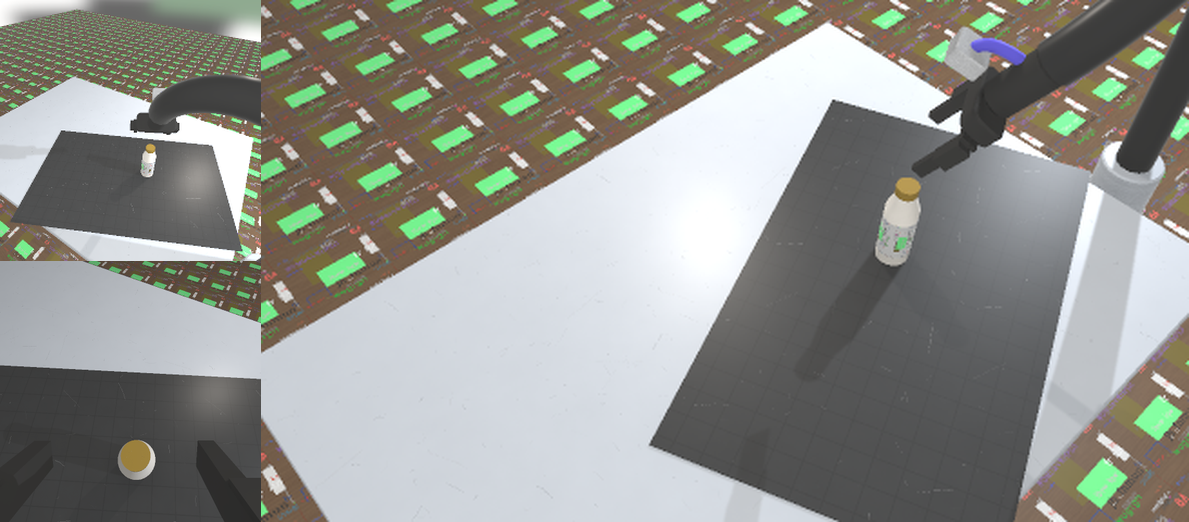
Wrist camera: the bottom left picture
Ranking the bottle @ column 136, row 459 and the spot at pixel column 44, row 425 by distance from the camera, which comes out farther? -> the spot at pixel column 44, row 425
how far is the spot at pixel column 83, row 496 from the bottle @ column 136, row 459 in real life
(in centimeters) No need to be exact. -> 16 centimeters
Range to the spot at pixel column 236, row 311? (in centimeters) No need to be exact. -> 127 centimeters
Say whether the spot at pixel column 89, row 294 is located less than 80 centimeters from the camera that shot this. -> yes
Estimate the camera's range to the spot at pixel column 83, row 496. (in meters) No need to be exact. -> 0.29 meters
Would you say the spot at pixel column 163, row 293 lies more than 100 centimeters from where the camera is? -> no
